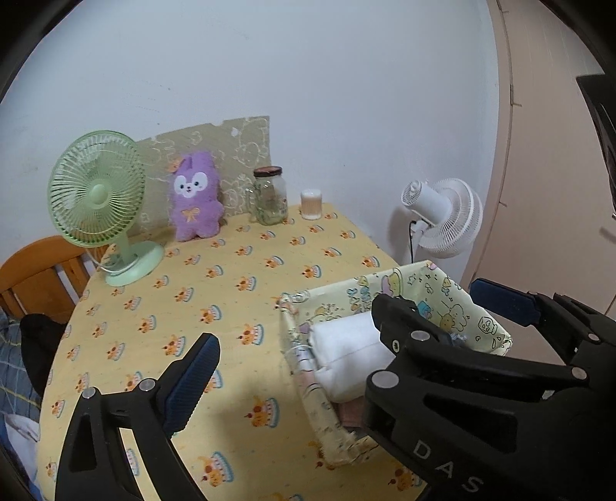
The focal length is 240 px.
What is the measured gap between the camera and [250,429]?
0.20 metres

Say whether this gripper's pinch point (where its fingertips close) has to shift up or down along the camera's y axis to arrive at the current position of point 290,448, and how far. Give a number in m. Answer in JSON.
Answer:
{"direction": "down", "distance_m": 0.144}

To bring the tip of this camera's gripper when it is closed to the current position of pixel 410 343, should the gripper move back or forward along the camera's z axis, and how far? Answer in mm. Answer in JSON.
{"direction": "back", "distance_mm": 57}

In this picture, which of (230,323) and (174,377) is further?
(230,323)

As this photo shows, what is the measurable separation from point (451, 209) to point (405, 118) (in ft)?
1.14

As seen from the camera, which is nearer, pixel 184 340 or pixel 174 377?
pixel 174 377

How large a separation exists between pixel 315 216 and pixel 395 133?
42.1 centimetres

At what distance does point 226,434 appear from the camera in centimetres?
19.5

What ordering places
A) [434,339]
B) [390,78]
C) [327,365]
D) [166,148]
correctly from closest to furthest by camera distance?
[434,339] < [327,365] < [166,148] < [390,78]

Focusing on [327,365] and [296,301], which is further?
[296,301]

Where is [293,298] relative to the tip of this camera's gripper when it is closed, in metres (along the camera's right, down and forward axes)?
(-0.016, -0.007, 0.095)

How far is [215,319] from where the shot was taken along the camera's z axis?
0.34 meters

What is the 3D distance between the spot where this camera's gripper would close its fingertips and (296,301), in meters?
0.10

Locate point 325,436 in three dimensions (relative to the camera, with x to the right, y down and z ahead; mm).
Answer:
(9, 108, 126)

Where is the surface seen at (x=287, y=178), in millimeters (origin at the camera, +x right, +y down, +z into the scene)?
(-68, -265, 657)

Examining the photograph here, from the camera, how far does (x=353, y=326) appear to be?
0.23 meters

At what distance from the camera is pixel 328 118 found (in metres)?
0.59

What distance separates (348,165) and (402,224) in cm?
35.3

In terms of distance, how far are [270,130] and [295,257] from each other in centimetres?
37.6

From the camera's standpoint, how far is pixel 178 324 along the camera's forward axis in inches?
12.68

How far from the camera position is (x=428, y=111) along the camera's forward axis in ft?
2.11

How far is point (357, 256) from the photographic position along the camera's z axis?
46.7cm

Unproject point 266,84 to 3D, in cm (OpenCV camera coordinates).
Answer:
(-11.5, -49.1, 48.0)

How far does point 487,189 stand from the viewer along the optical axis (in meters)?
0.91

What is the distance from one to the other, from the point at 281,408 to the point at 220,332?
5.75 inches

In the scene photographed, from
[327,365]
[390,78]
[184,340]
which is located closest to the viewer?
[327,365]

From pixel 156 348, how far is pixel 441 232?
795mm
